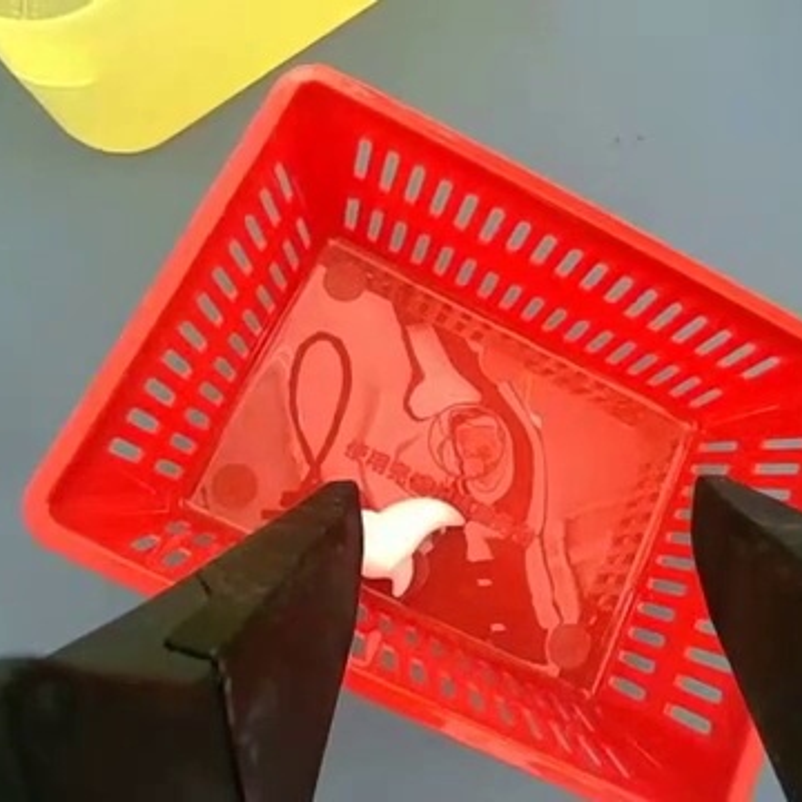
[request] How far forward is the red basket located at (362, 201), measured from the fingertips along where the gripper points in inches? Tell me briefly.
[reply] Something like 3.8 in.
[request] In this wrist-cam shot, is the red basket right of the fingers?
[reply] no
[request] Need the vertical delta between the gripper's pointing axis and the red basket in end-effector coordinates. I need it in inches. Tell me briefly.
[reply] Just 1.5 in up.
